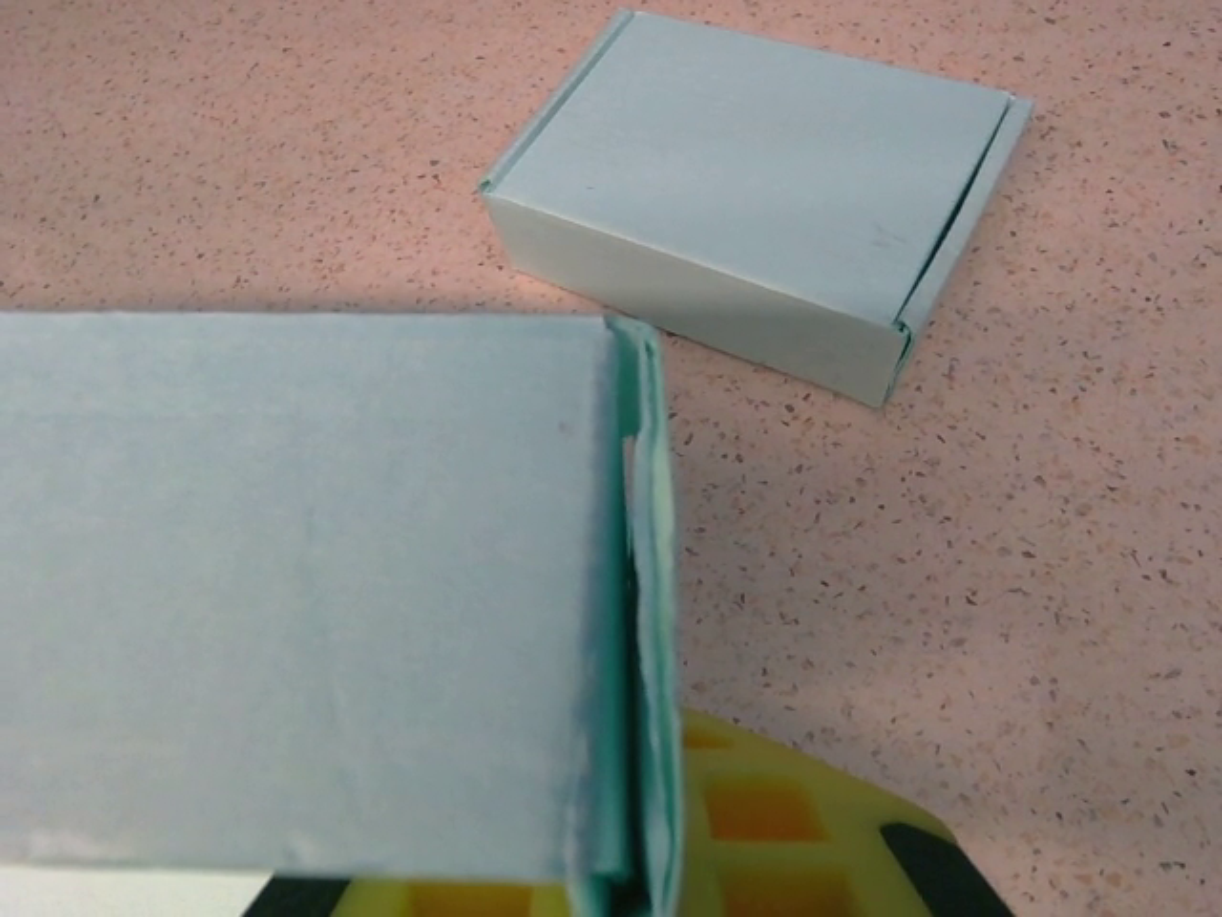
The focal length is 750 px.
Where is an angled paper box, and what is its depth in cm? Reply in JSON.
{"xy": [766, 199], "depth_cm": 23.3}
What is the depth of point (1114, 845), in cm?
18.1
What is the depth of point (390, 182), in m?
0.326
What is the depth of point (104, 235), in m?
0.341
